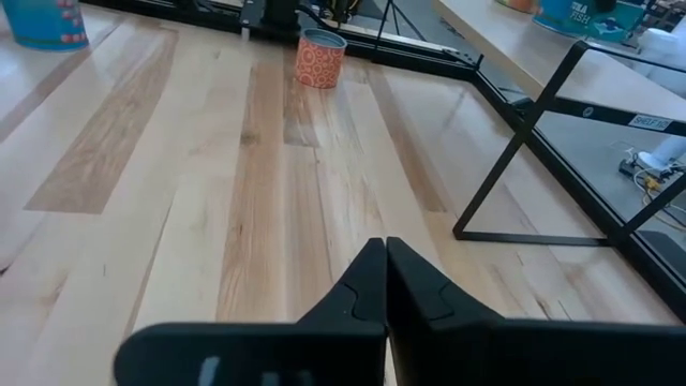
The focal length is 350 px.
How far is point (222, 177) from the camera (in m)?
0.307
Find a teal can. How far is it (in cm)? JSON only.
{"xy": [46, 20], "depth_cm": 36.5}
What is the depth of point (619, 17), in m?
0.349
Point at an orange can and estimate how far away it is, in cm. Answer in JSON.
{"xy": [323, 46], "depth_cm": 44.4}
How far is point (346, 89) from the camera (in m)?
0.499
